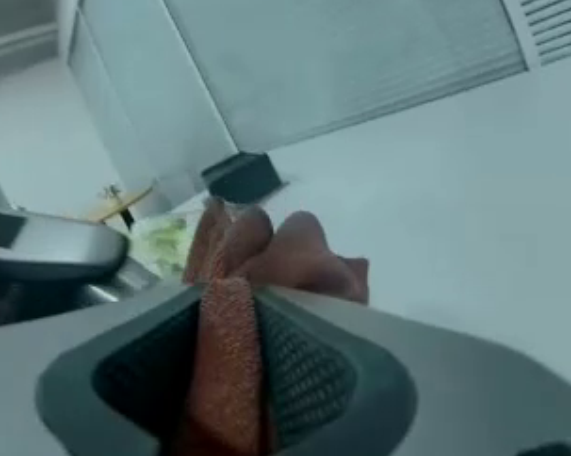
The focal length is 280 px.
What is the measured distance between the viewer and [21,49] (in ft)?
5.847

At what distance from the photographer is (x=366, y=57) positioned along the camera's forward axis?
0.677 metres

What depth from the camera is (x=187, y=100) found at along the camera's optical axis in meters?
1.248

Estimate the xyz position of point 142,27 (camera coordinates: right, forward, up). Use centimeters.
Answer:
(-73.5, 112.0, 102.7)

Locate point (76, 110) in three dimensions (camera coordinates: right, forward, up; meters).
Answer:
(-2.225, 2.356, 1.164)

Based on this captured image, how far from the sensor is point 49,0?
1.631 meters

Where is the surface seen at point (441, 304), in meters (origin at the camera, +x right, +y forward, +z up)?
(0.110, 0.201, -0.057)

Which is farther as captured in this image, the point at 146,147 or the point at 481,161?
the point at 146,147

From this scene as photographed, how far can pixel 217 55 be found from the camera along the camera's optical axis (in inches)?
38.01

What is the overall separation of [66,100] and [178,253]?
123.92 inches

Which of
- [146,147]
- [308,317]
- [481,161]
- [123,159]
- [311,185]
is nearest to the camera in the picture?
[308,317]

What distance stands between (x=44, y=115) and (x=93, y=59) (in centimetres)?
107.9

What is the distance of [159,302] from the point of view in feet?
0.305

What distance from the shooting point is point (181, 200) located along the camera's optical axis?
1.946 m

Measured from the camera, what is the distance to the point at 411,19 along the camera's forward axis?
1.814ft

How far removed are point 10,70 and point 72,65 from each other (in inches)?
28.67

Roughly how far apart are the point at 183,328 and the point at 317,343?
45mm

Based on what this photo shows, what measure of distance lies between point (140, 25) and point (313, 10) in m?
1.067

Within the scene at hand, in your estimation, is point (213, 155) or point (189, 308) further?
point (213, 155)

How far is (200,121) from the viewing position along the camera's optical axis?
1.275 metres

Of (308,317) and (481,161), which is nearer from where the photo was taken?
(308,317)

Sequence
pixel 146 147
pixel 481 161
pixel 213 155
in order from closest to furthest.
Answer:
pixel 481 161 → pixel 213 155 → pixel 146 147

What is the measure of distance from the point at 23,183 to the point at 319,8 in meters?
3.072
